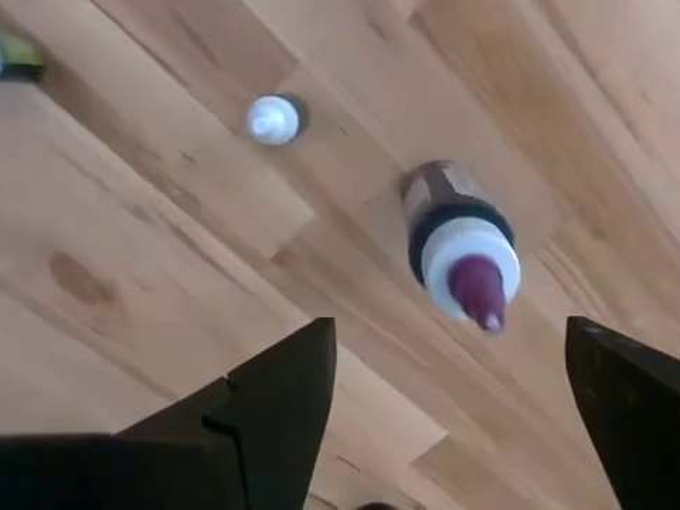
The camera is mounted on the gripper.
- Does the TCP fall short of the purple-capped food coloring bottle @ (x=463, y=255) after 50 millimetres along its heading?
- No.
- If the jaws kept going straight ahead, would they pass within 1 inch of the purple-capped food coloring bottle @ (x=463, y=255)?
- Yes.
